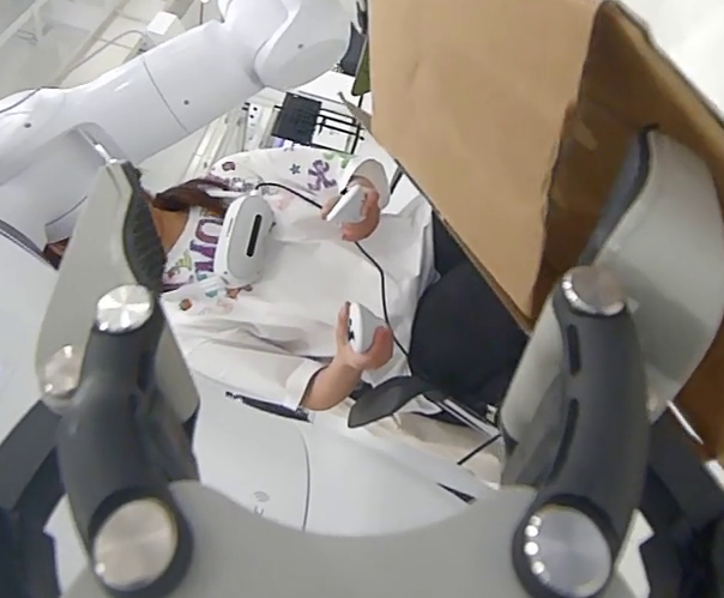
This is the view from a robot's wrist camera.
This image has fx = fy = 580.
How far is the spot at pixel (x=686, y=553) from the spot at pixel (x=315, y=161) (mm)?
approximately 995 mm

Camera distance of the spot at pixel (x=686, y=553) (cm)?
approximately 8.5 cm

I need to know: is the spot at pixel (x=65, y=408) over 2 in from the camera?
yep

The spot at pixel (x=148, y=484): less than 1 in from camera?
nope

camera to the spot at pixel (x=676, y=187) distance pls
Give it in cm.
approximately 8.5 cm

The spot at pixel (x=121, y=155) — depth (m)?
approximately 0.548 m

